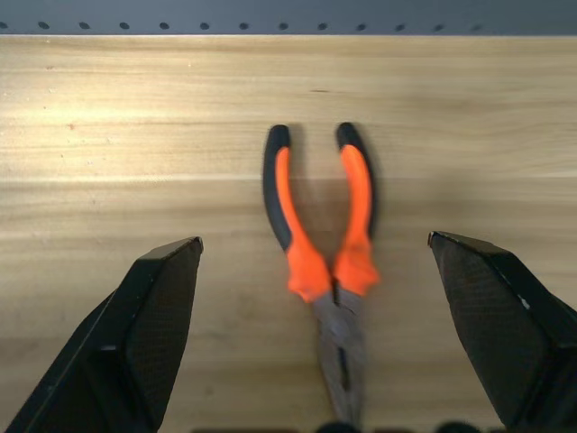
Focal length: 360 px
Input: Please report the distance between the lens and the surface at <327, 111>. Tell me briefly.
Output: I'd estimate 8.8 in.
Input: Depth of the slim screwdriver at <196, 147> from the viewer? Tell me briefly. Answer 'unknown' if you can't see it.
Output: unknown
